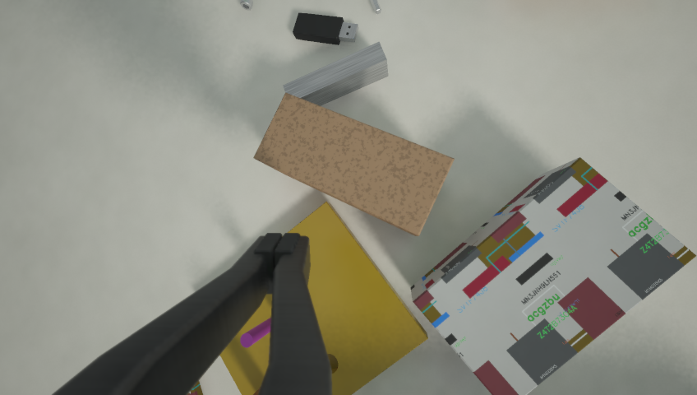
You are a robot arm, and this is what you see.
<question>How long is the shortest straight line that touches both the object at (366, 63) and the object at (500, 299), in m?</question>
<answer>roughly 0.119 metres</answer>
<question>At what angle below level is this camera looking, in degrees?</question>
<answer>roughly 77 degrees</answer>
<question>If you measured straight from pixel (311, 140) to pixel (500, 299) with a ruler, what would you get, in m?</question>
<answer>roughly 0.125 metres</answer>
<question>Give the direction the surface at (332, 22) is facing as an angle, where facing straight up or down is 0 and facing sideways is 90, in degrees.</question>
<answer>roughly 0 degrees</answer>
